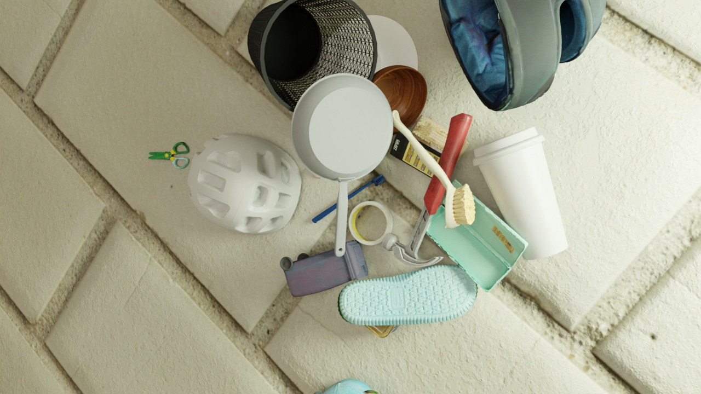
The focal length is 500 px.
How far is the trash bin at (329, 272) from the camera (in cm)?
106.8
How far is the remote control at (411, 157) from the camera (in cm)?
101.7
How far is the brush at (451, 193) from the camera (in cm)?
93.2
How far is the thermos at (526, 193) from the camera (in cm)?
91.3
